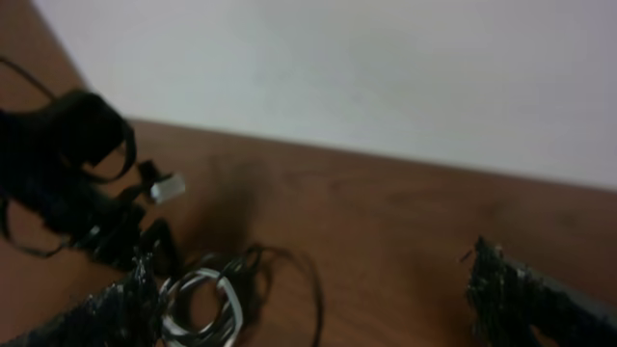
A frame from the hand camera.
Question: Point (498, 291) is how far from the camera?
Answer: About 7.7 centimeters.

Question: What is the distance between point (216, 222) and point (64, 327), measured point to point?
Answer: About 47.8 centimeters.

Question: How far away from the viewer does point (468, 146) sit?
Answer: About 49.7 centimeters.

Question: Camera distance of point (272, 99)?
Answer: About 63.1 centimeters.

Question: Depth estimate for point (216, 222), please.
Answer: About 52.8 centimeters.

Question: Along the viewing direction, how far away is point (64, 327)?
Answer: About 6.3 centimeters.

